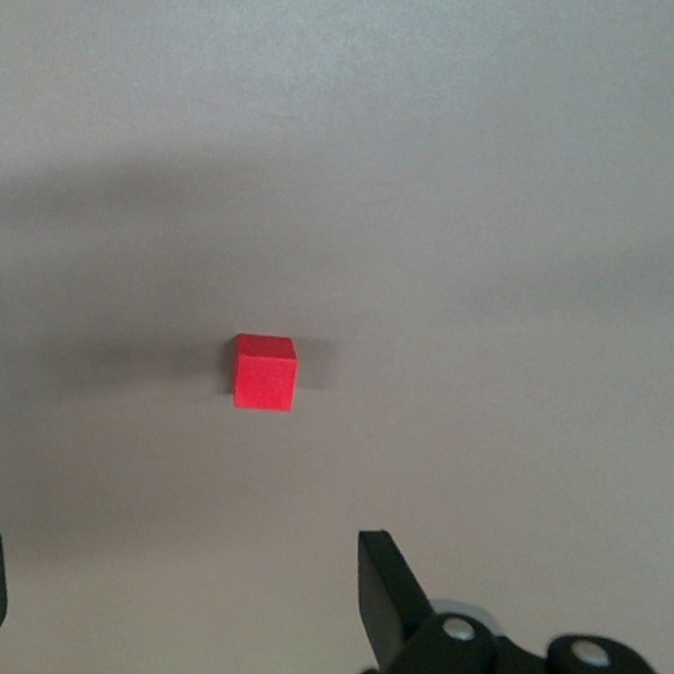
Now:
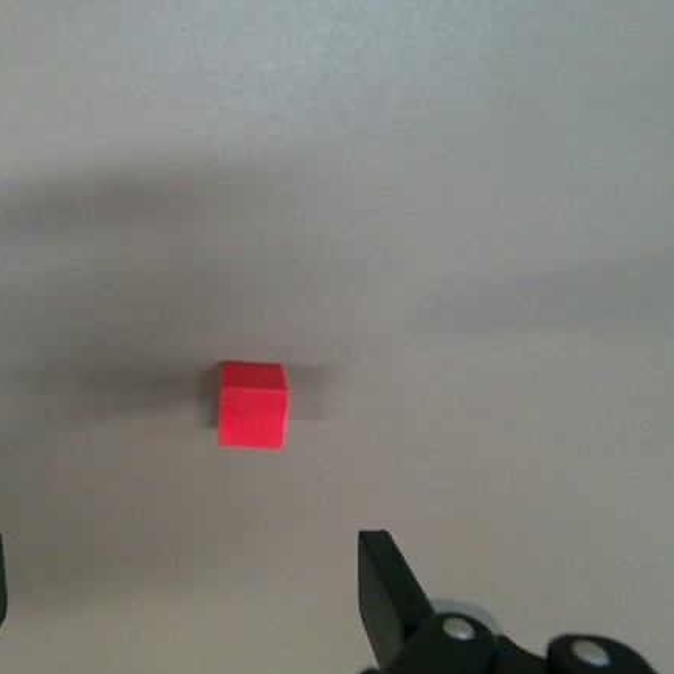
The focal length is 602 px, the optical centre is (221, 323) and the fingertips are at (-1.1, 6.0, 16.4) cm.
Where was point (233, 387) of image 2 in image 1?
[247, 358]
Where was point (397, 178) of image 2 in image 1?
[398, 175]
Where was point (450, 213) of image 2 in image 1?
[445, 206]
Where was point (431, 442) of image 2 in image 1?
[430, 411]
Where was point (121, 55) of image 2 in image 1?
[159, 60]
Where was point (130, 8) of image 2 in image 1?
[169, 20]
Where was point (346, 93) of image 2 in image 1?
[355, 99]
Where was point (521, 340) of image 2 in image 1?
[508, 322]
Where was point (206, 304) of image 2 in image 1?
[224, 283]
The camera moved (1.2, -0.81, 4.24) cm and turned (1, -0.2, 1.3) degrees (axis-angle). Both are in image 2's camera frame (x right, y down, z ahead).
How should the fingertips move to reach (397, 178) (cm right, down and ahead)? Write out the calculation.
Match in image 1: (398, 175)
Lens distortion: small
With the camera's turn undone = (398, 175) rotated by (-1, 0.2, -1.3) degrees = (396, 182)
Shift in y = 182 - 178 = 4 px, too small to triangulate
Estimated depth ≈ 30.8 cm
Right of the camera = (x - centre x) × depth / focal length = (397 - 221) × 30.8 / 602 = 9.0 cm
Down from the camera = (y - centre y) × depth / focal length = (178 - 323) × 30.8 / 602 = -7.4 cm
From the fingertips = (right, down, depth) - fingertips = (9.0, -7.4, 30.8) - (-1.1, 6.0, 16.4) = (10.1, -13.4, 14.4) cm
Between the fingers? no
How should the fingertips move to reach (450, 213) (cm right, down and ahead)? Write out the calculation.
Match in image 1: (445, 206)
Lens distortion: small
With the camera's turn undone = (445, 206) rotated by (-1, 0.2, -1.3) degrees = (444, 212)
Shift in x = 444 - 450 = -6 px, too small to triangulate
Estimated depth ≈ 31.4 cm
Right of the camera = (x - centre x) × depth / focal length = (450 - 221) × 31.4 / 602 = 11.9 cm
Down from the camera = (y - centre y) × depth / focal length = (213 - 323) × 31.4 / 602 = -5.7 cm
From the fingertips = (right, down, depth) - fingertips = (11.9, -5.7, 31.4) - (-1.1, 6.0, 16.4) = (13.0, -11.7, 15.0) cm
Between the fingers? no
